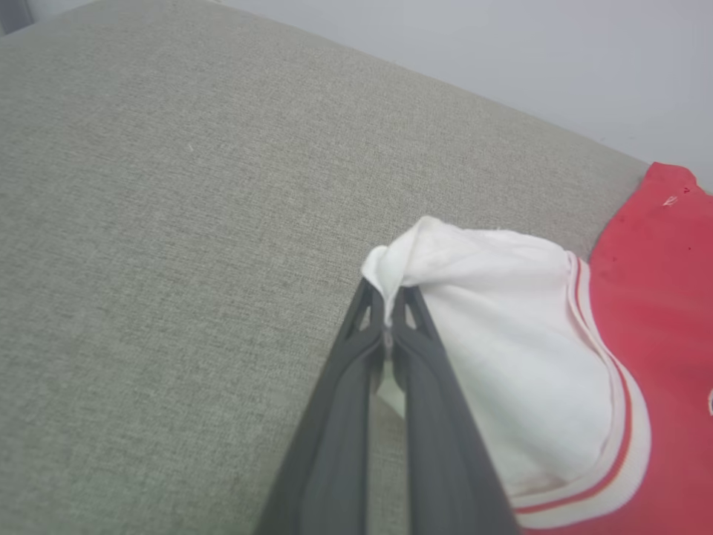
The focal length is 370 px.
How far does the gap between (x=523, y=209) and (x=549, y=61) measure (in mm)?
385

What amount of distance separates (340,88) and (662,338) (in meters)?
0.305

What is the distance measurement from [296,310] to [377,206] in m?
0.088

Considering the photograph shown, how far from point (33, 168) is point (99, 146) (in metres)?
0.033

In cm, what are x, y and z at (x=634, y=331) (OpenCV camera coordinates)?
(16.2, 3.8, 19.5)

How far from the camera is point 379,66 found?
38.0 cm

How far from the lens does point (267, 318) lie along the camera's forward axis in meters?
0.174

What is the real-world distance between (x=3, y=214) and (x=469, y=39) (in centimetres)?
55.3

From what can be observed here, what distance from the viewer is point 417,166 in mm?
263

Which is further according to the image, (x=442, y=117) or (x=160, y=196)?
(x=442, y=117)

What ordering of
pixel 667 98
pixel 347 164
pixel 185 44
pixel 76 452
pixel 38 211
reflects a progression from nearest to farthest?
pixel 76 452 < pixel 38 211 < pixel 347 164 < pixel 185 44 < pixel 667 98

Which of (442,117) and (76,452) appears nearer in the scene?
(76,452)

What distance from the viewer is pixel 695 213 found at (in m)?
0.292

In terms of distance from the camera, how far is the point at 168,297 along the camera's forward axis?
0.172m

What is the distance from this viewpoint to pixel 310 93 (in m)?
0.297

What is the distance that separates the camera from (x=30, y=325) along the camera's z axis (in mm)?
158

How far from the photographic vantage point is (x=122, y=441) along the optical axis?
141 millimetres

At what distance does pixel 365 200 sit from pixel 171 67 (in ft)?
0.618

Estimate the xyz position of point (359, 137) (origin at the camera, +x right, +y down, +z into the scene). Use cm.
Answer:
(0.2, -9.9, 27.2)

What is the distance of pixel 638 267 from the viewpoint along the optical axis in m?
0.236

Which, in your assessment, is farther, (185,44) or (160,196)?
(185,44)

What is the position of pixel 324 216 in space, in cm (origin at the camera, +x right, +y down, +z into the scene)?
(-1.9, -3.0, 21.5)

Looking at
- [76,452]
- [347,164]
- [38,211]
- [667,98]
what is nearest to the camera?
[76,452]
